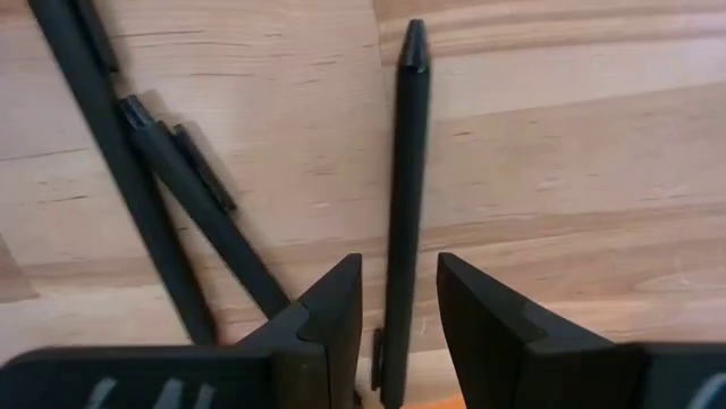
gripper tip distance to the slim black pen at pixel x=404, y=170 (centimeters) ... 3
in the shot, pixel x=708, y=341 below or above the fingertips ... below
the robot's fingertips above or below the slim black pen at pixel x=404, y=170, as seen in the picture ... below
